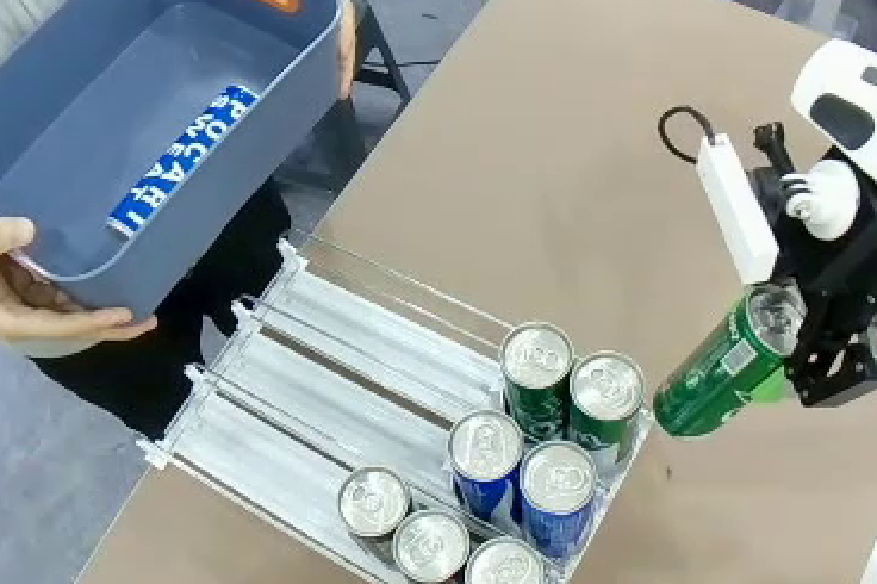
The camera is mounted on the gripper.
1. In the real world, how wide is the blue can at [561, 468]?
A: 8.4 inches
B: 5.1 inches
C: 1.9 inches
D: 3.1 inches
C
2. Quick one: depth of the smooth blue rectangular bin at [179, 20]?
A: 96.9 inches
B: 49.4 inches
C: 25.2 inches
C
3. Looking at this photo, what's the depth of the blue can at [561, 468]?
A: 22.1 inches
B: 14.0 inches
A
